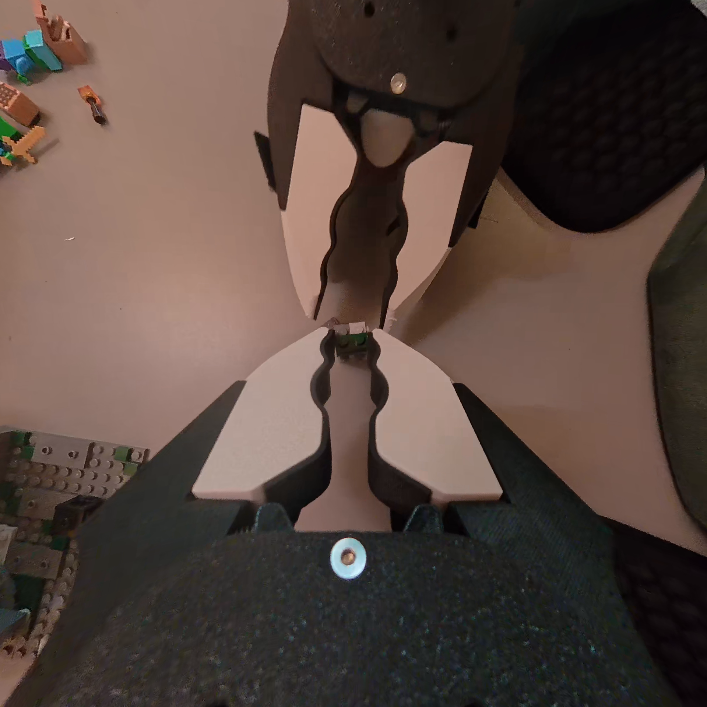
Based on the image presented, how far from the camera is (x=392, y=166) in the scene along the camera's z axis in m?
0.217

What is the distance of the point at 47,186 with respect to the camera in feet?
0.685

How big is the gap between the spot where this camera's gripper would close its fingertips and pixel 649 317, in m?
0.220

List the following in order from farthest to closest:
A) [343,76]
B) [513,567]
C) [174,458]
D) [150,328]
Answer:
[150,328]
[343,76]
[174,458]
[513,567]

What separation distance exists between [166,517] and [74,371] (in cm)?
20.4

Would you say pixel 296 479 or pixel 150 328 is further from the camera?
pixel 150 328

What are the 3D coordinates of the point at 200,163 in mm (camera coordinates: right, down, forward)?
(-110, -137, 213)

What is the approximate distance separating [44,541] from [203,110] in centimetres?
30.5

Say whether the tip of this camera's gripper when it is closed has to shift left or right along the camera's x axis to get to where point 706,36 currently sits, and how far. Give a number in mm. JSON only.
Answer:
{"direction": "right", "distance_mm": 251}

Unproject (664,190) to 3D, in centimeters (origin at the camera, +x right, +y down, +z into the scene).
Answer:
(21.5, -11.3, 20.5)

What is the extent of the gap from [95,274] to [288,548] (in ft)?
0.793

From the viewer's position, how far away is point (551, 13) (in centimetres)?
20.8

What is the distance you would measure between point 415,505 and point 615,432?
0.211 m

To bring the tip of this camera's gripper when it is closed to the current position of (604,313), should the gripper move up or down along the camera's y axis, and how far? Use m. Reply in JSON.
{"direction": "up", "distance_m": 0.019}

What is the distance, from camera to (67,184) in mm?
209

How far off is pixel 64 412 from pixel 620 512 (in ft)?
1.214

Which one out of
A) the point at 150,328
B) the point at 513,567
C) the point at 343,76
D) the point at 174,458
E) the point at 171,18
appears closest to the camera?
the point at 513,567

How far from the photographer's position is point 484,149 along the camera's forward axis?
125mm

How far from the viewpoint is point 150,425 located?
0.194 m

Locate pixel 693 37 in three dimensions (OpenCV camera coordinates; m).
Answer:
(0.241, -0.223, 0.210)

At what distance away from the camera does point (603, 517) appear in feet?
0.628

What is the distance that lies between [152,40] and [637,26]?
35.2 cm

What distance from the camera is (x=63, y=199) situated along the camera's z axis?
0.208m

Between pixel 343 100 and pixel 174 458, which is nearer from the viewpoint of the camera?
pixel 174 458

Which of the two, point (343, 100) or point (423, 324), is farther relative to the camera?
point (423, 324)

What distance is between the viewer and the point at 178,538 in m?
0.054

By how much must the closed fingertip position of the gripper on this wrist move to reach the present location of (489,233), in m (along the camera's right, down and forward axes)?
(0.099, -0.077, 0.070)
